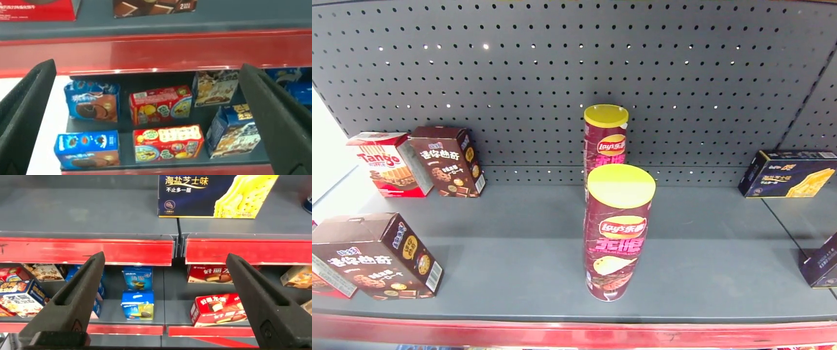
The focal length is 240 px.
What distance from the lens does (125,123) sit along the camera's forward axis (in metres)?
0.570

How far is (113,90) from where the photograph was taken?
52.1cm

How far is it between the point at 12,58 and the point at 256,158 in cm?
50.6

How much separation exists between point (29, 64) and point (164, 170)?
37.4 cm

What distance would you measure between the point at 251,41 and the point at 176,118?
367mm

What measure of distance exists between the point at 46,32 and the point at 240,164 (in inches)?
18.54

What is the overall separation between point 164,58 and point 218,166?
366 mm

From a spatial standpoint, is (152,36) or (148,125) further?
(148,125)

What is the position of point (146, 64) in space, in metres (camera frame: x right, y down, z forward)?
(-0.010, -0.023, 0.237)

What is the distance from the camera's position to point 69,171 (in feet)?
1.579

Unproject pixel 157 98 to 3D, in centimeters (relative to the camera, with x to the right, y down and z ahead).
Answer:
(0.2, 2.5, 53.6)

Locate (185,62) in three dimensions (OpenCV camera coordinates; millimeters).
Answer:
(29, -25, 243)

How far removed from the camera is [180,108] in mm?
564

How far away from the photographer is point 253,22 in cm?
24.5

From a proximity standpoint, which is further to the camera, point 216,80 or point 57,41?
point 216,80

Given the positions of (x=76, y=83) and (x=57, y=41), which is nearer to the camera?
(x=57, y=41)

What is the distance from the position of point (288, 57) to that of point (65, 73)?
229 millimetres

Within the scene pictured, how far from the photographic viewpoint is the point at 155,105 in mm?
539

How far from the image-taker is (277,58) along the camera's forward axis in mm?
258

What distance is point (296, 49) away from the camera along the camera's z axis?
9.96 inches

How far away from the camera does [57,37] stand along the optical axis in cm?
22.0
